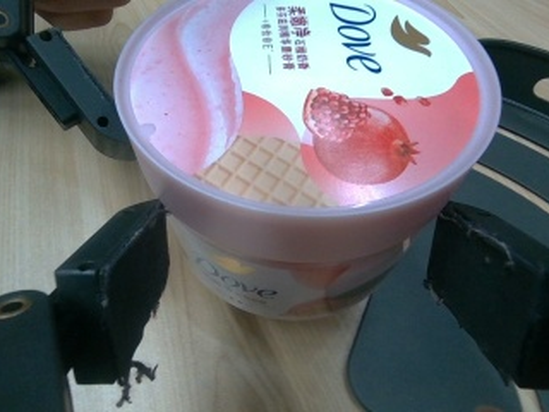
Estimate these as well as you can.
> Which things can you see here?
I can see a Dove tub with a pink lid, black gripper jaws, some dark flat pieces, a bit of a hand at the top left and a light wood-grain surface.
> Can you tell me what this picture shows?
A pink-lidded Dove tub decorated with a pomegranate and a waffle pattern sits between two black gripper jaws above a light wooden surface.
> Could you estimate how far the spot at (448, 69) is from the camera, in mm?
81 millimeters.
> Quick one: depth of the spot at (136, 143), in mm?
70 millimeters.
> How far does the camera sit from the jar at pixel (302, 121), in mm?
74 millimeters.
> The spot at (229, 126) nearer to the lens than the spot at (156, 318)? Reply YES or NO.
YES.
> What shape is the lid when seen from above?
The lid is round.
